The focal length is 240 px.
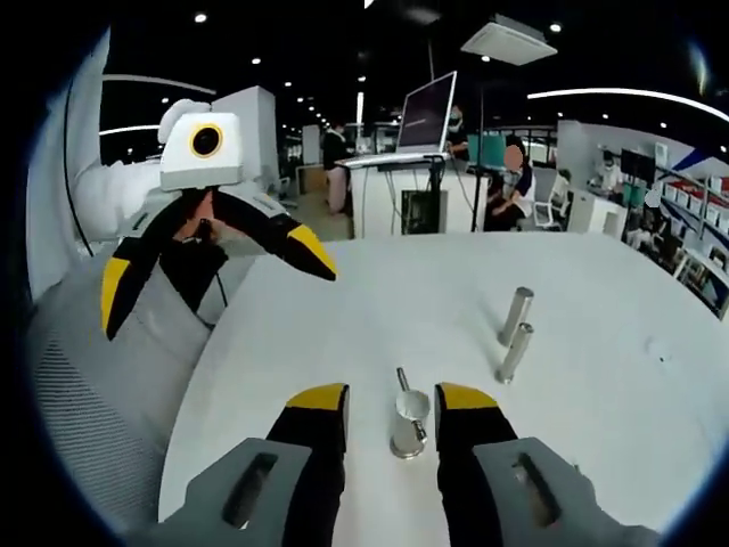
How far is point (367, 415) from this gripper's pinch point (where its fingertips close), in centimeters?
7.0

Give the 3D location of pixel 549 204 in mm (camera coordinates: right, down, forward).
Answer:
(1632, -718, 1829)

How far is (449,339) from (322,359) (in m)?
0.134

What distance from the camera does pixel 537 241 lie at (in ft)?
1.689

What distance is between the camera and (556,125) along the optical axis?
333.1 centimetres

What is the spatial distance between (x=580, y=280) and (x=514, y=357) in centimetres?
32.1

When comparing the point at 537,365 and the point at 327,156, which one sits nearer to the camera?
the point at 537,365

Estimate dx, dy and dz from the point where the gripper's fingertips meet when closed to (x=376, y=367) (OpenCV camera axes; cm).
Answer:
(-0.7, 2.1, 9.4)

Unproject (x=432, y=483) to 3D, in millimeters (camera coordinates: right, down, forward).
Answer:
(36, 140, 119)

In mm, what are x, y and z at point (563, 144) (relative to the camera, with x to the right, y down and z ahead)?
(3823, -2812, 3349)

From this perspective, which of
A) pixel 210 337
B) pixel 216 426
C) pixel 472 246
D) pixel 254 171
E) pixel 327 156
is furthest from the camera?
pixel 254 171

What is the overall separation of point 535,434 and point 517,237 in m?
0.505

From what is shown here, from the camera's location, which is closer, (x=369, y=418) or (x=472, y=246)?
(x=369, y=418)

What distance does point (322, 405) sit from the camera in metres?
0.091

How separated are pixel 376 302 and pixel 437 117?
1.751 ft

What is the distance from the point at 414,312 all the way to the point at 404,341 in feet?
0.169

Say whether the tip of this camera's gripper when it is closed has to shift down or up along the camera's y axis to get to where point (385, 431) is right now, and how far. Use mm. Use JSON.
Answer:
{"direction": "down", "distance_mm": 55}

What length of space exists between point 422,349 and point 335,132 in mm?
3245

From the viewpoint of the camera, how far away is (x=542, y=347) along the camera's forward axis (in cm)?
22.2

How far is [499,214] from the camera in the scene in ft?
6.355

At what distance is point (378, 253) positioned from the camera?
1.473ft

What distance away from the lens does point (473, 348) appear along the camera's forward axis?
0.767ft

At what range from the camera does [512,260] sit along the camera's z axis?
415 mm

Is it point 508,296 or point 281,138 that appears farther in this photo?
point 281,138

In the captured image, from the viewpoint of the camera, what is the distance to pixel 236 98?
2.747m

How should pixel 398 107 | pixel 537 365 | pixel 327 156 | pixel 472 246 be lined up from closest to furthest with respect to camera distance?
pixel 537 365 → pixel 472 246 → pixel 327 156 → pixel 398 107

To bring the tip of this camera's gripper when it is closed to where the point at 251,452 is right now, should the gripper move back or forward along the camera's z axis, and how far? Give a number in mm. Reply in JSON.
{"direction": "back", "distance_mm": 74}
